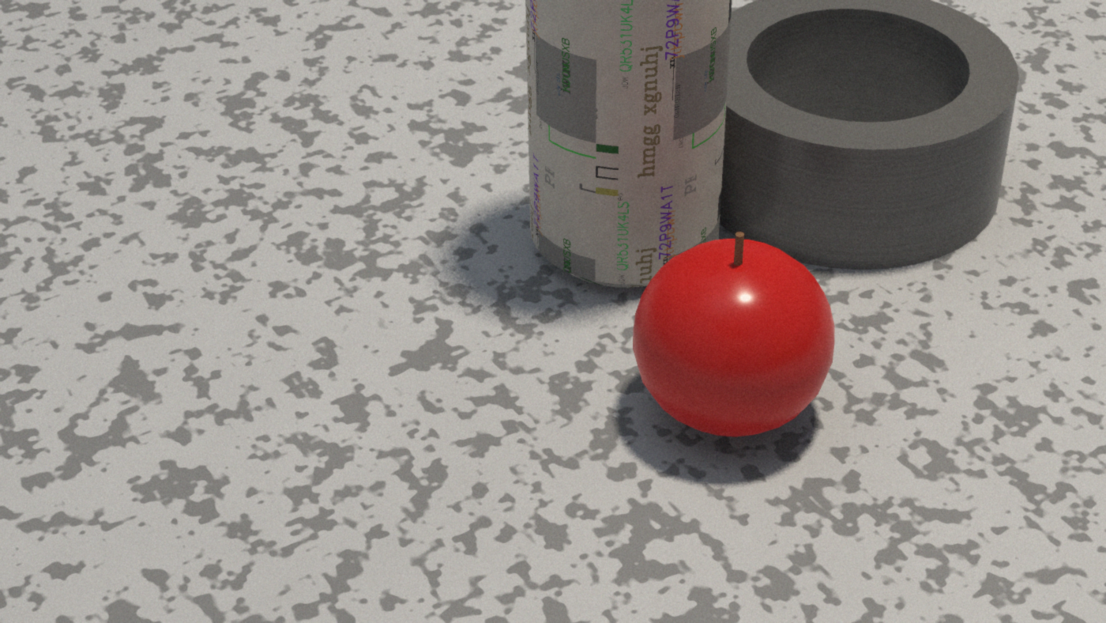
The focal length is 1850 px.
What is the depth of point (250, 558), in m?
0.520
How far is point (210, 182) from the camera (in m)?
0.668
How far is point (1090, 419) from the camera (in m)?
0.562
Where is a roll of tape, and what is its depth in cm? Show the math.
Pixel: (863, 167)
Endpoints: (725, 125), (1008, 141)
Apparent size = sqrt((1008 - 725)^2 + (141 - 125)^2) = 283 px
Actual size: about 9.5 cm
Depth = focal length * actual size / apparent size = 1850 * 9.5 / 283 = 62.1 cm
